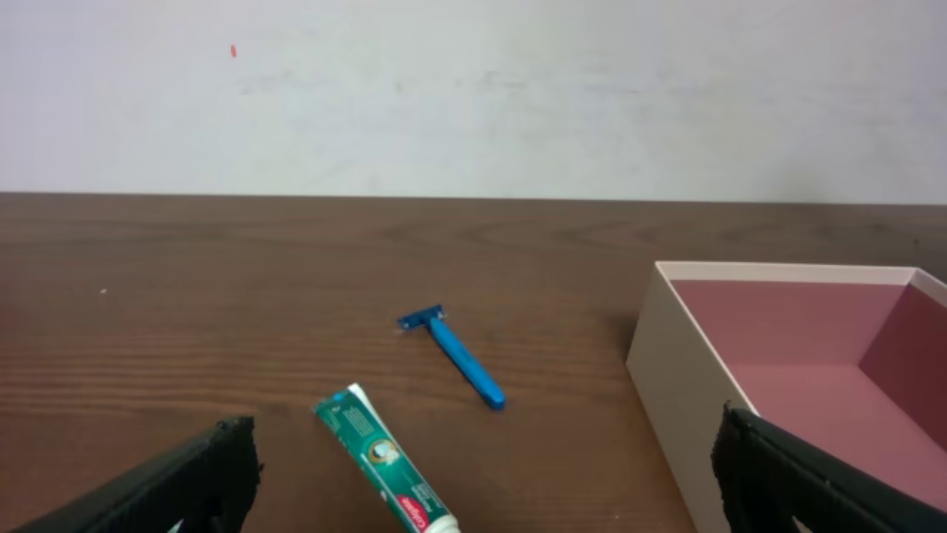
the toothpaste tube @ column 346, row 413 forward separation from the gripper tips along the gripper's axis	157mm
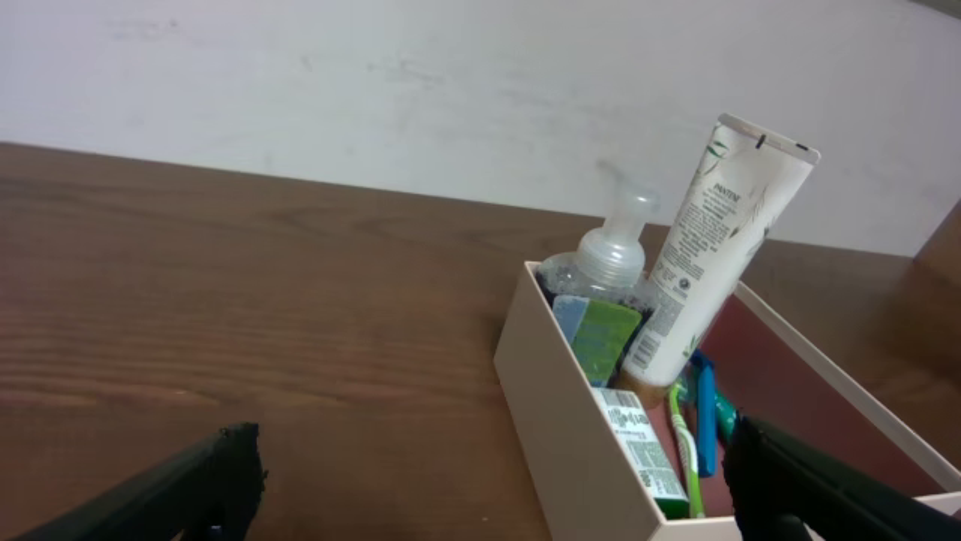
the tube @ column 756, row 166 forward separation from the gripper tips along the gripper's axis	213mm
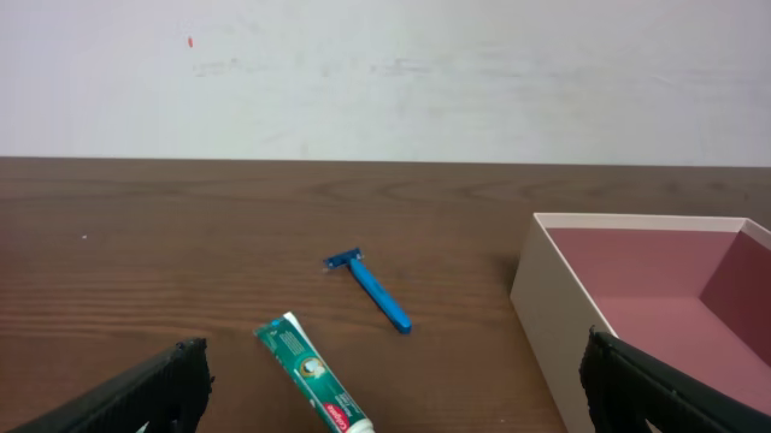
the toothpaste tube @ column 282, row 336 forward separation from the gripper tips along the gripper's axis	157mm
